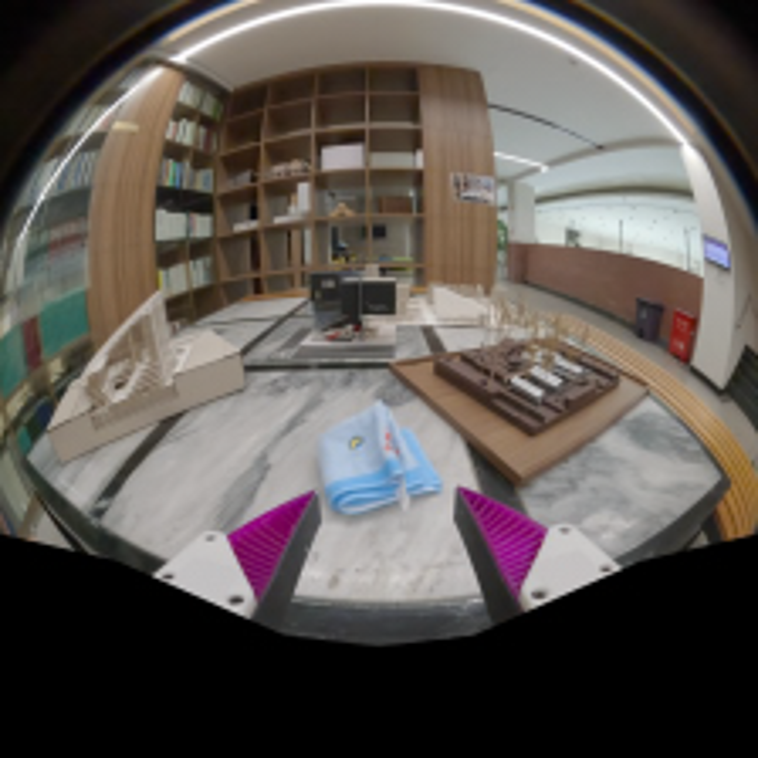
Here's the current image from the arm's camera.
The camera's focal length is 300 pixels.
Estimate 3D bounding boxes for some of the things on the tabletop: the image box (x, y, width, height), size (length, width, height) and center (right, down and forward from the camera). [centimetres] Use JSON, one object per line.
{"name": "folded blue cloth", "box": [318, 403, 125, 111], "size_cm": [13.9, 11.2, 7.6], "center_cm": [-0.3, 9.8, 36.0]}

